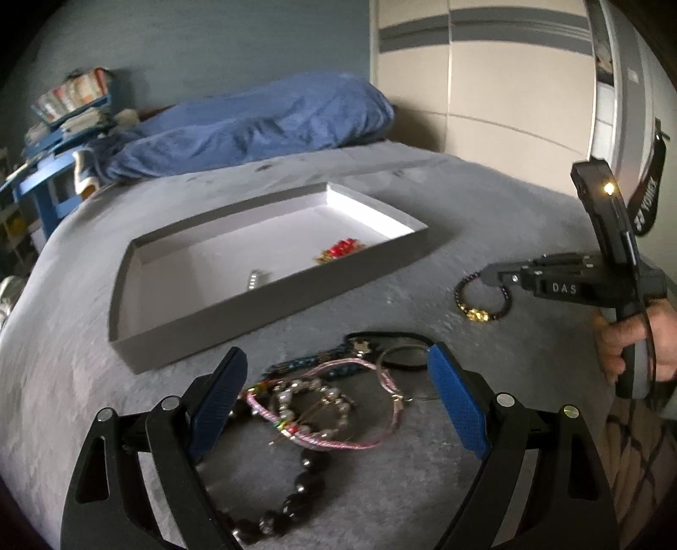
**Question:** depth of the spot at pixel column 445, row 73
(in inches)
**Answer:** approx. 43.4 inches

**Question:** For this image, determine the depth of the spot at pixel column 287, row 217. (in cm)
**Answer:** approx. 34.4 centimeters

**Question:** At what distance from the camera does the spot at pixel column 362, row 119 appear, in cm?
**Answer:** approx. 90.7 centimeters

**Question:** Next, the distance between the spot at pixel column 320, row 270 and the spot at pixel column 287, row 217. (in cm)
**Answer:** approx. 18.4 centimeters

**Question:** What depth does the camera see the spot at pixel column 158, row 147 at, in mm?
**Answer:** approx. 729 millimeters

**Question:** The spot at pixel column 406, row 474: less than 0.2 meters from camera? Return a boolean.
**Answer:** true

